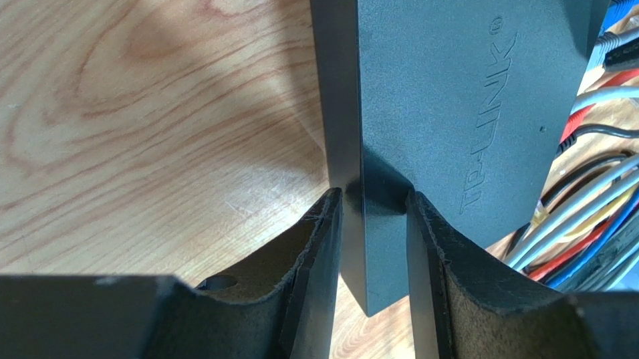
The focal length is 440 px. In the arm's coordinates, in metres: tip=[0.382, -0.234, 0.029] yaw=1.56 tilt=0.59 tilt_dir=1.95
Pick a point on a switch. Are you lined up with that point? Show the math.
Switch: at (454, 30)
Where the gripper would land: (373, 200)
Gap right in the picture: about 0.020 m
Gap up in the picture: about 0.060 m
Picture right, in the arm's axes = (cos(yaw), sin(yaw)) = (cos(1.56), sin(1.56)) = (0.011, 1.000)
Picture up, in the arm's axes = (-sin(yaw), cos(yaw)) = (-1.000, 0.011)
Move = gap right * picture right + gap up * picture up = 0.020 * (0.011, 1.000) + 0.060 * (-1.000, 0.011) = (-0.060, 0.021) m
Goal = tip + move = (0.382, -0.234) + (-0.060, 0.021) = (0.322, -0.213) m
Length of the move = sqrt((-0.060)^2 + 0.021^2) = 0.064 m
Lined up (within 0.02 m)? 0.064 >= 0.02, so no
